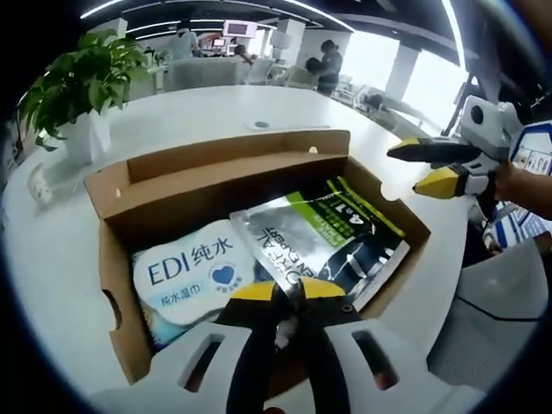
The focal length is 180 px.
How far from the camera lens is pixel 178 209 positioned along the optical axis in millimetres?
139

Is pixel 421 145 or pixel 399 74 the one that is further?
pixel 399 74

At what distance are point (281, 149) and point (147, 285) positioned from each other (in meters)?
0.316

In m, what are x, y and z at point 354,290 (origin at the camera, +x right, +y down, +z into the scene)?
(0.057, 0.072, 0.127)

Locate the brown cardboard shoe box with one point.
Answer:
[112,259]

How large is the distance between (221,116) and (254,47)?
421.1cm

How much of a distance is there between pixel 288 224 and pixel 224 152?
193mm

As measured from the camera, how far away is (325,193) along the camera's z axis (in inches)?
8.20

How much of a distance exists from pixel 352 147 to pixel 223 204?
0.441 metres

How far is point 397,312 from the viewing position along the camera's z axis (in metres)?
0.173

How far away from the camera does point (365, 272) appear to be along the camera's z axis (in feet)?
0.456

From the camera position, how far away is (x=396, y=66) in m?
3.064

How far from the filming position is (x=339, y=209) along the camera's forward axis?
193mm

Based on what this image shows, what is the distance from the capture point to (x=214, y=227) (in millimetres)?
148

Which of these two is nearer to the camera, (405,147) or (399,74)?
(405,147)

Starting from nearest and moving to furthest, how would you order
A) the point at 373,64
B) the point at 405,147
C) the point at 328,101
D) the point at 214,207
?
1. the point at 214,207
2. the point at 405,147
3. the point at 328,101
4. the point at 373,64

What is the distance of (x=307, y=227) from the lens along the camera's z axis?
16.5 centimetres

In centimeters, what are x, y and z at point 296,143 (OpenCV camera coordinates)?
(2.4, -10.4, 32.4)
